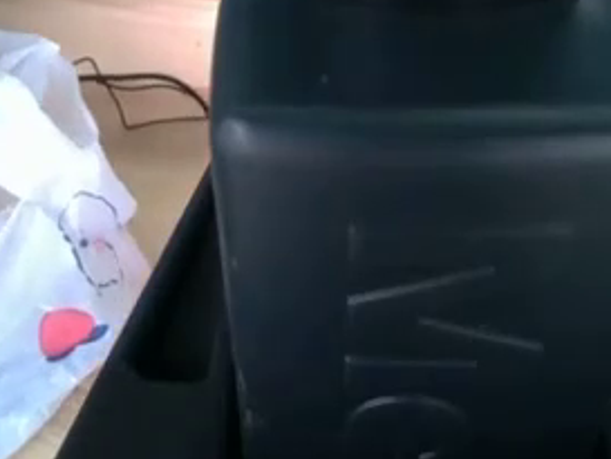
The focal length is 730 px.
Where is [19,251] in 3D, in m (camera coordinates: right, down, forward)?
(-0.140, 0.011, 0.364)

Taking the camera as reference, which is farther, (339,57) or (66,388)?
(66,388)

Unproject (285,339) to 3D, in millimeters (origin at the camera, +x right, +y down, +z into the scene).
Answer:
(-2, 9, 61)

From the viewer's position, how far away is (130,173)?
1.853 ft

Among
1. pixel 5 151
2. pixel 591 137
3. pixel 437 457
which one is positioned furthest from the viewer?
pixel 5 151

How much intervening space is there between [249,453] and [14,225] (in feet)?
1.094

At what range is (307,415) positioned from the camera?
68 millimetres

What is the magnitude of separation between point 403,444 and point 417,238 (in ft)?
0.085

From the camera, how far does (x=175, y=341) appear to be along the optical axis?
87 millimetres

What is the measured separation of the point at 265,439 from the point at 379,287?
23 mm

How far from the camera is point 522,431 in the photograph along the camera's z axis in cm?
6.8

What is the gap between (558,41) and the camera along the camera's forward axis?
0.053 meters

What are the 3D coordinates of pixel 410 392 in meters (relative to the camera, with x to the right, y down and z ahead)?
(0.009, 0.014, 0.065)

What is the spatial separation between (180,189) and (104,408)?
470 mm

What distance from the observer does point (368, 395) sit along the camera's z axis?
6.5 centimetres

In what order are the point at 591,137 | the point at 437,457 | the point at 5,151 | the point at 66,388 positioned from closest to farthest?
the point at 591,137 → the point at 437,457 → the point at 66,388 → the point at 5,151

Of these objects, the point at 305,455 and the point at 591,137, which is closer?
the point at 591,137

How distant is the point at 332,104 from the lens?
0.049 m

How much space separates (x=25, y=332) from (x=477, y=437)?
0.306 meters

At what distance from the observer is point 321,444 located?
71 mm

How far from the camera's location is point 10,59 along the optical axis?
0.447m
